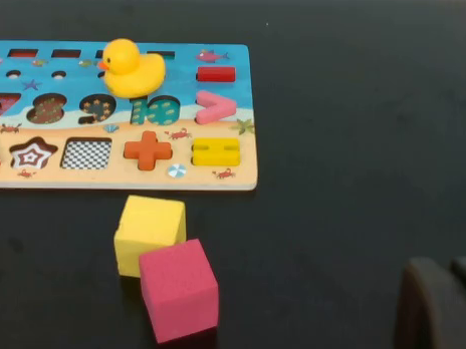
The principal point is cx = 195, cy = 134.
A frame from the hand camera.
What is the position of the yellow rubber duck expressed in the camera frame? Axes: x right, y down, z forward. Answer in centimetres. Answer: (-4.1, -4.1, 41.6)
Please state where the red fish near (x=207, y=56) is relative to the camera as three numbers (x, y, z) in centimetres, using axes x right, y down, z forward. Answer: (0.9, -6.0, 46.8)
